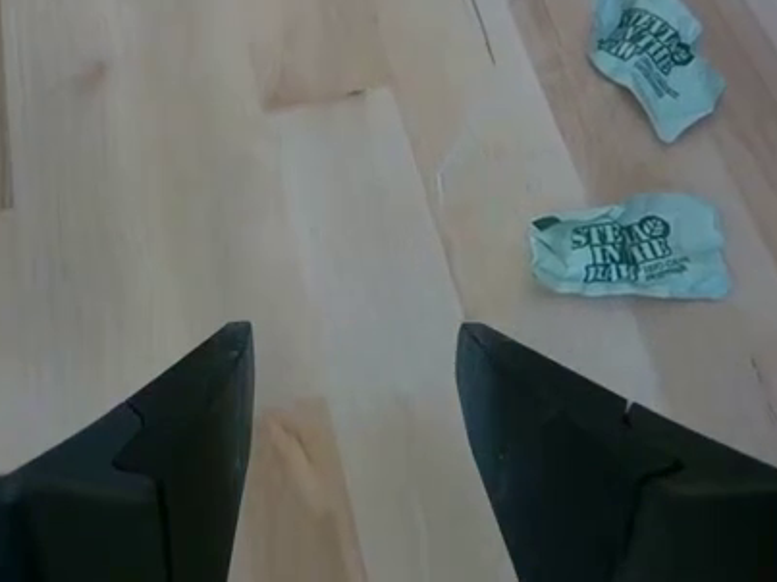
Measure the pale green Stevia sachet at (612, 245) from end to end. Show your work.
Actual size ≈ 5.5 cm
Edges: (531, 245), (723, 245)
Size in the image = 723 − 531 = 192 px
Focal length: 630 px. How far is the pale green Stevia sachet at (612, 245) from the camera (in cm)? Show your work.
Depth = focal length × actual size ÷ size in the image = 630 × 5.5 ÷ 192 = 18.0 cm
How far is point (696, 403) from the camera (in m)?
0.167
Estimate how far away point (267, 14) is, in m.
0.219
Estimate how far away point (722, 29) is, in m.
0.201
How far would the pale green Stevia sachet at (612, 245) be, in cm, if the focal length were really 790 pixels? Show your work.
Depth = focal length × actual size ÷ size in the image = 790 × 5.5 ÷ 192 = 22.6 cm
